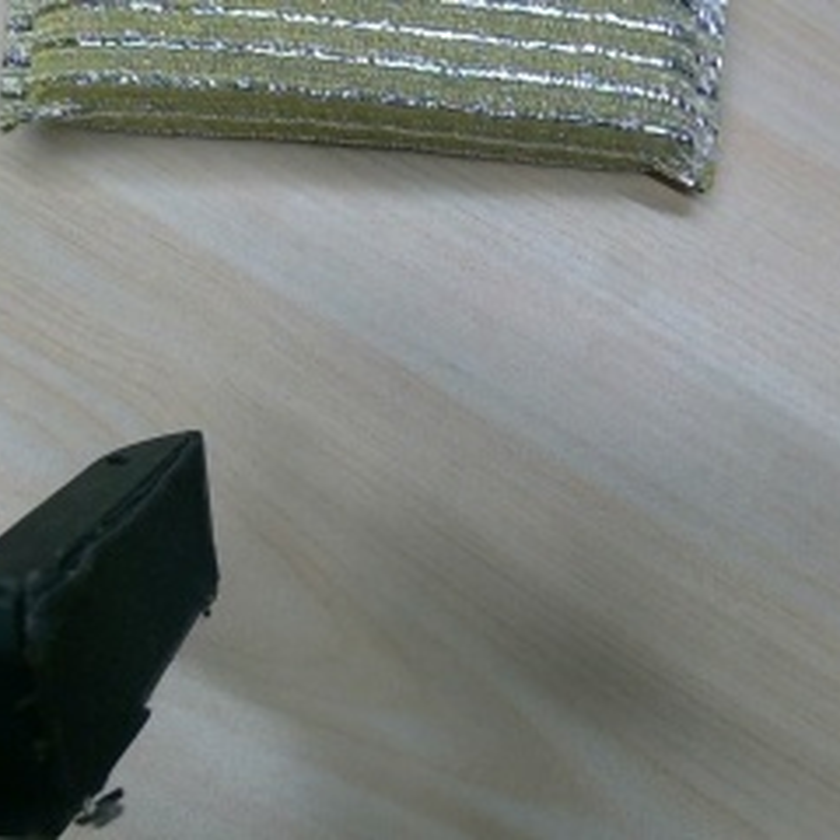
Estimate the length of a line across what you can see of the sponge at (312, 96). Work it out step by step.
True size: about 13.1 cm
Opposite edges: (1, 96), (719, 96)
Size in pixels = 719 - 1 = 718 px
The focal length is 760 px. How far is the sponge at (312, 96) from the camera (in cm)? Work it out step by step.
Depth = focal length * true size / size in pixels = 760 * 13.1 / 718 = 13.9 cm
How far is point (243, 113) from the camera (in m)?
0.137
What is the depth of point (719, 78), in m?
0.147
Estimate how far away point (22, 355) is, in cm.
13.3
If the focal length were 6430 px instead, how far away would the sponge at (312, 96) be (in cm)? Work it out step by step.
Depth = focal length * true size / size in pixels = 6430 * 13.1 / 718 = 117.3 cm
